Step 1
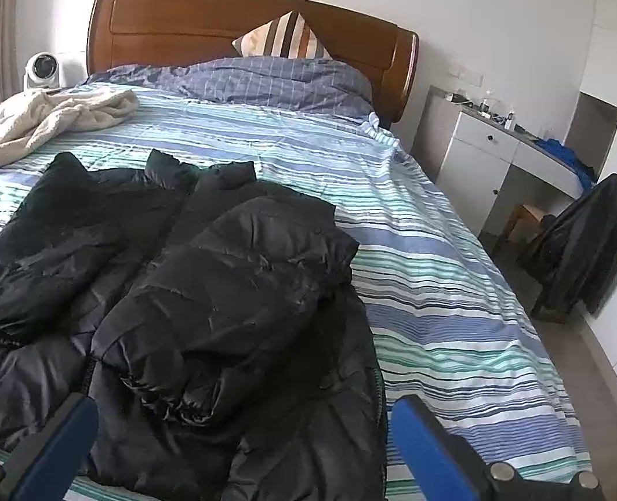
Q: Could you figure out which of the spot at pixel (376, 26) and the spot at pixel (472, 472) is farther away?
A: the spot at pixel (376, 26)
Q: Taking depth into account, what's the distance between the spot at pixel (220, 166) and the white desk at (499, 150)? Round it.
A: about 157 centimetres
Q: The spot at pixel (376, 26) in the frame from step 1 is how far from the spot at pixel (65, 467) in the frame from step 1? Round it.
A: about 201 centimetres
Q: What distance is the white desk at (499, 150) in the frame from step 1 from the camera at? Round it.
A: about 162 centimetres
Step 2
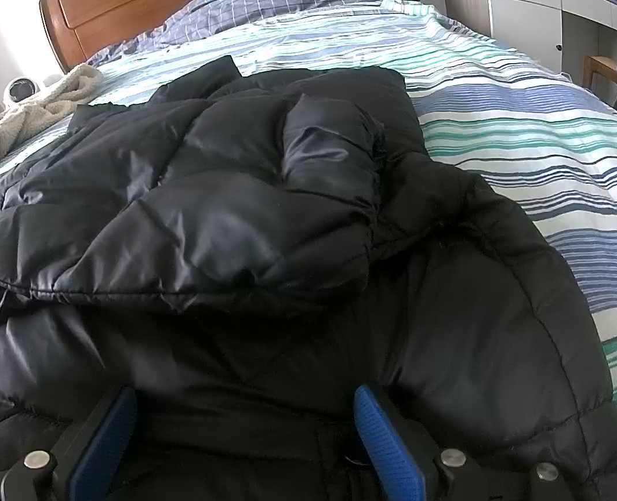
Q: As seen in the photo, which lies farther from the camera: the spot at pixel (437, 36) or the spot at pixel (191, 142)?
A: the spot at pixel (437, 36)
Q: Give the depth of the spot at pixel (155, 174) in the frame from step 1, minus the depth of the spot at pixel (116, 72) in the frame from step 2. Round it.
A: -30 centimetres
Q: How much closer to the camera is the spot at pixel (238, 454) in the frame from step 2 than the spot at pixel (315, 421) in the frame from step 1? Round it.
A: 16 centimetres
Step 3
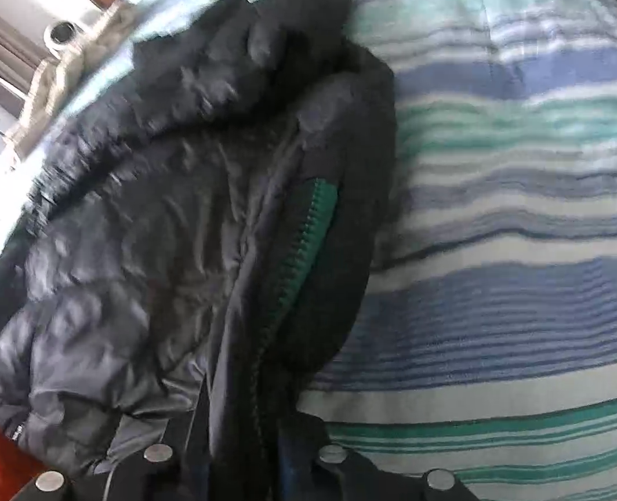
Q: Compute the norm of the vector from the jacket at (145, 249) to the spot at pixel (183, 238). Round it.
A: about 3 centimetres
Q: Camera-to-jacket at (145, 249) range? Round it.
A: about 20 centimetres
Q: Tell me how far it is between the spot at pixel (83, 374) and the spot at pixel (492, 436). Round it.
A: about 22 centimetres
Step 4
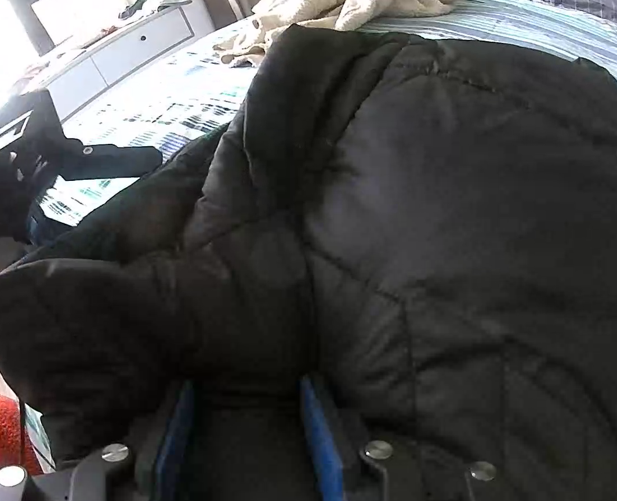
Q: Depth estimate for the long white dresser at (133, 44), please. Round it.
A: about 145 centimetres
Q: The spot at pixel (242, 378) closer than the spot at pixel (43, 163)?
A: yes
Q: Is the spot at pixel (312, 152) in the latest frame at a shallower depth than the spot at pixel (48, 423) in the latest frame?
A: no
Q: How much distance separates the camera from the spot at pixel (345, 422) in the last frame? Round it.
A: about 9 centimetres
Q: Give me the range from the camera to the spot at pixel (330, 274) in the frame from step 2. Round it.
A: about 10 centimetres
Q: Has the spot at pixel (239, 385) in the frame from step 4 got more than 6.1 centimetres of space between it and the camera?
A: yes
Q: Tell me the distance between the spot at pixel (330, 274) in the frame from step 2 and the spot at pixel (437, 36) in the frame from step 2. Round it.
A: about 58 centimetres
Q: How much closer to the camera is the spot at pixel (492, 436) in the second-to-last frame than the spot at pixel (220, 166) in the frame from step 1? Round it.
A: 53 centimetres
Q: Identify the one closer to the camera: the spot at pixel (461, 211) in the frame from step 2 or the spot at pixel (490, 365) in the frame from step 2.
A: the spot at pixel (490, 365) in the frame from step 2
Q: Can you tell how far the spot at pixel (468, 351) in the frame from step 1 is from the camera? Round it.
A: about 44 centimetres
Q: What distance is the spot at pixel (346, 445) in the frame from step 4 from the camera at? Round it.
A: about 8 centimetres
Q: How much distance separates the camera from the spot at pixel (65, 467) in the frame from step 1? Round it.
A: about 6 centimetres
